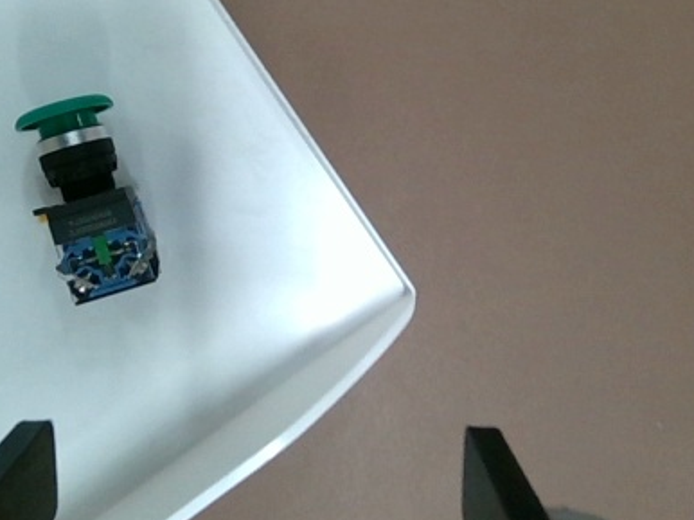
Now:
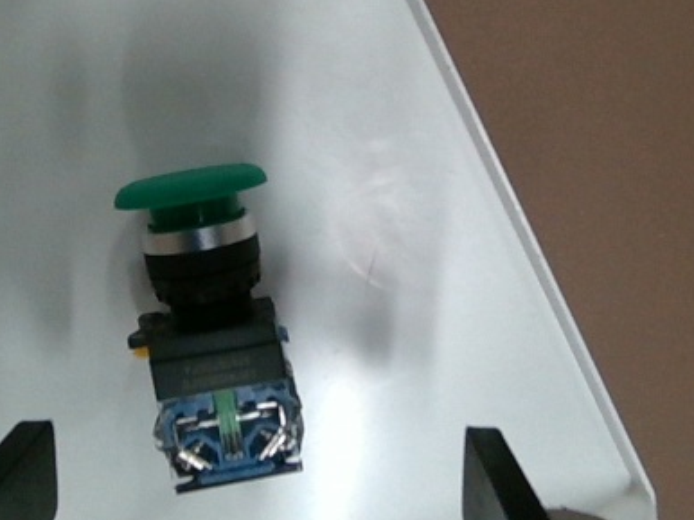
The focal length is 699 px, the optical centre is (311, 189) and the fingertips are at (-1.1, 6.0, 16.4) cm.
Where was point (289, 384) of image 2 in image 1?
[140, 226]
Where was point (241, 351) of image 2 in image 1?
[104, 207]
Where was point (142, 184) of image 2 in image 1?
[32, 113]
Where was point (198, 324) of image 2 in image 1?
[76, 194]
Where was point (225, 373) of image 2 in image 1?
[96, 222]
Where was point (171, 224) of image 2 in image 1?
[50, 133]
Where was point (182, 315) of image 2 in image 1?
[65, 190]
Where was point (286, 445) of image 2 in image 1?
[143, 267]
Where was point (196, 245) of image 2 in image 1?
[67, 143]
